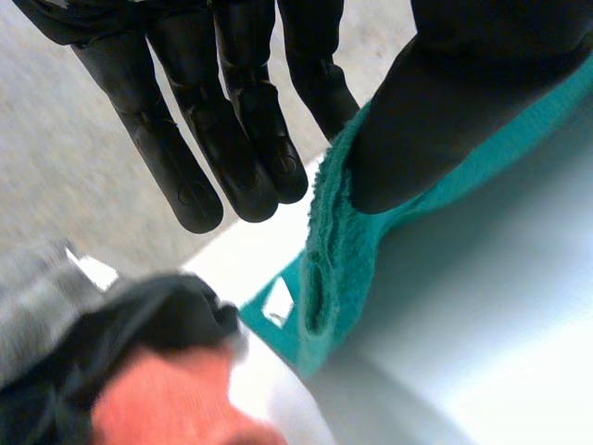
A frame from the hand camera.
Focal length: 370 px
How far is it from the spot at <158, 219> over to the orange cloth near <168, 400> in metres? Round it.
Straight line: 0.50 metres.

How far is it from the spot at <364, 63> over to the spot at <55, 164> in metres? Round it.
Straight line: 0.64 metres.

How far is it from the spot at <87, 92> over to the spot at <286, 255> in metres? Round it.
Straight line: 0.44 metres.

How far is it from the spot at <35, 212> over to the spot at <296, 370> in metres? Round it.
Straight line: 0.54 metres.

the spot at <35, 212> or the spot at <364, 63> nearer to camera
The closer one is the spot at <35, 212>.

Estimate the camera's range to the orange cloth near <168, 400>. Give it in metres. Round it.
The orange cloth near <168, 400> sits about 0.23 metres away.

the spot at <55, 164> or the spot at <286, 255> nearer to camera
The spot at <286, 255> is in front.

